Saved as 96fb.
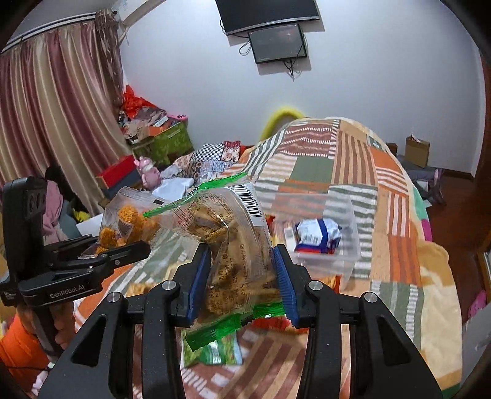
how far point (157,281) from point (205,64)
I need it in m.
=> I get 1.69 m.
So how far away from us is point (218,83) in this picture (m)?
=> About 1.40 m from the camera.
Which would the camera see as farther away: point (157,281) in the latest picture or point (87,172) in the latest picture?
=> Looks like point (87,172) in the latest picture.
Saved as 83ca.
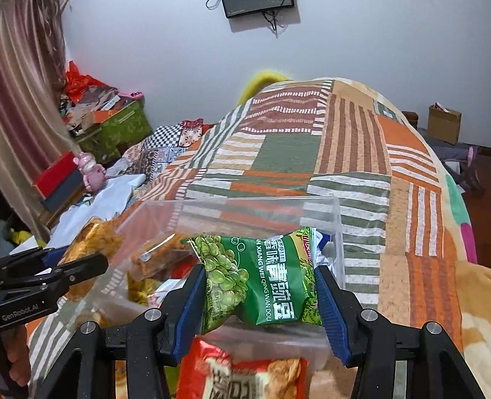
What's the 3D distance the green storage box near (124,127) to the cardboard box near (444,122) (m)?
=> Approximately 2.00 m.
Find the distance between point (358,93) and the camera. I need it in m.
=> That's 0.51 m.
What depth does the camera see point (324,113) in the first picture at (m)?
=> Depth: 1.27 m.
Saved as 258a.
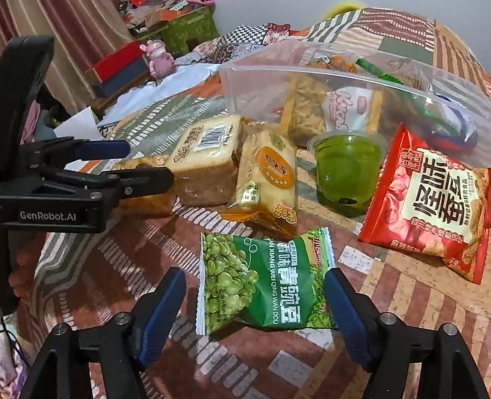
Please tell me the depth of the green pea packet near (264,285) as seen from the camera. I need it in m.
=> I'd say 0.11 m.
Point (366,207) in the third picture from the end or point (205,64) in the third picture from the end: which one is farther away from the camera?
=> I'd go with point (205,64) in the third picture from the end.
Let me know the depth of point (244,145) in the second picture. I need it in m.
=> Depth: 0.44 m.
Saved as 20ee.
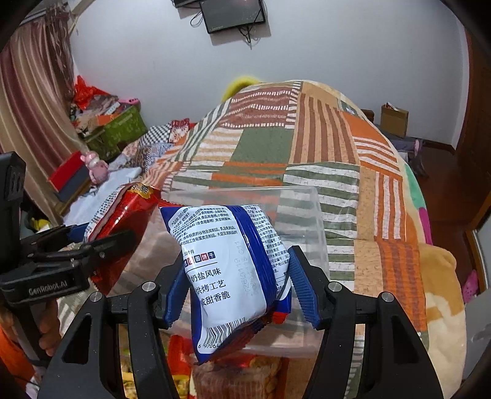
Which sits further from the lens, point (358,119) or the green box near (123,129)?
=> The farther one is the green box near (123,129).
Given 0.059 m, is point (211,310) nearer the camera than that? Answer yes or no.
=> No
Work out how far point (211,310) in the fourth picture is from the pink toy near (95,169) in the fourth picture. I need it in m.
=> My estimate is 1.08 m.
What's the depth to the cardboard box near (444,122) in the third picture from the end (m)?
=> That's 0.83 m.
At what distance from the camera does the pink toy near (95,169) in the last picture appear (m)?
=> Its depth is about 0.80 m.
